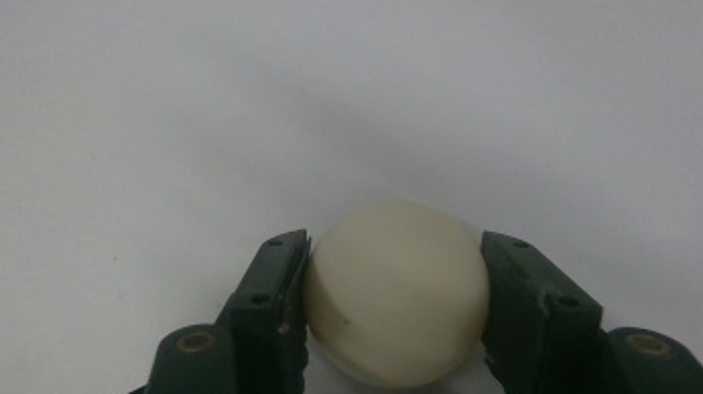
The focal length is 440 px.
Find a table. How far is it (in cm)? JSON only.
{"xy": [120, 122], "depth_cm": 13.4}
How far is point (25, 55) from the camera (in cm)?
14.2
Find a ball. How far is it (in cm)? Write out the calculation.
Location: (393, 295)
Edges: (397, 202), (397, 388)
Apparent size = 388 - 202 = 186 px
Physical size ≈ 3.8 cm
Distance = focal length × physical size / apparent size = 440 × 3.8 / 186 = 9.0 cm
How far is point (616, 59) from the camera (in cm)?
14.5
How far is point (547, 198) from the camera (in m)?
0.129
